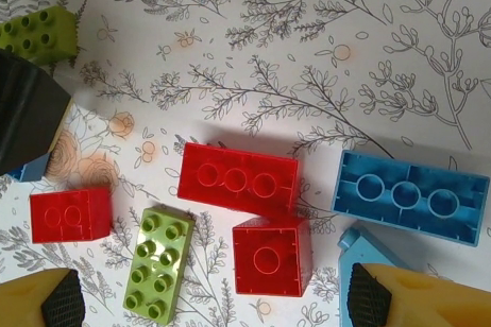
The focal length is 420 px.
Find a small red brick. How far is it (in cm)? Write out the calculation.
Position in the image: (70, 214)
Opposite edges: (31, 218), (111, 212)
Apparent size = sqrt((111 - 31)^2 + (218 - 212)^2) = 80 px
True size ≈ 5.2 cm
Depth = focal length * true size / apparent size = 420 * 5.2 / 80 = 27.3 cm
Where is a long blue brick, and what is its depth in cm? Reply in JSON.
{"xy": [411, 196], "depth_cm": 19.4}
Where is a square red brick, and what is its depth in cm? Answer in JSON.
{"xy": [271, 257], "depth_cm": 19.5}
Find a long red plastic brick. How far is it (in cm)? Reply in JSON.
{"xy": [239, 177], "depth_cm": 22.4}
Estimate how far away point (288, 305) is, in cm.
22.9
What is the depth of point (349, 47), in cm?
22.8
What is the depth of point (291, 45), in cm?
24.0
